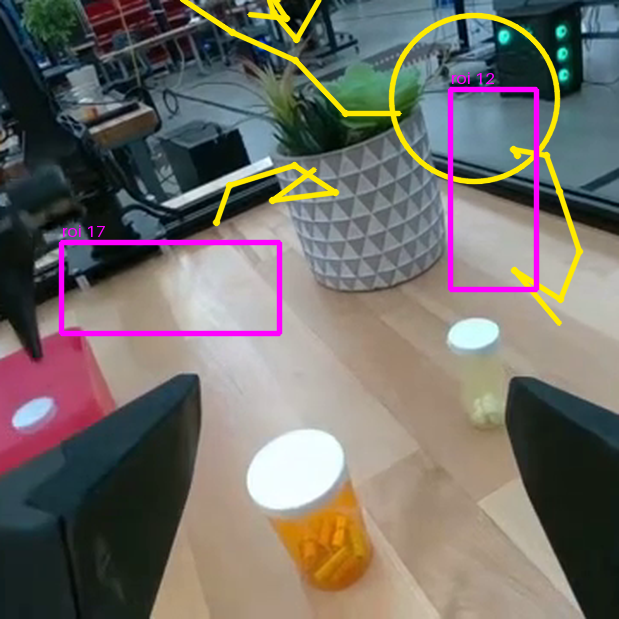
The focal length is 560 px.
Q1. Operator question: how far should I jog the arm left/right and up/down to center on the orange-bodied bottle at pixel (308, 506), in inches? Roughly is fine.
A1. 0 to the left, 4 down

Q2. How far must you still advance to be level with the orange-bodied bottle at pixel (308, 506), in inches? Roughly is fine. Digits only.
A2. 4

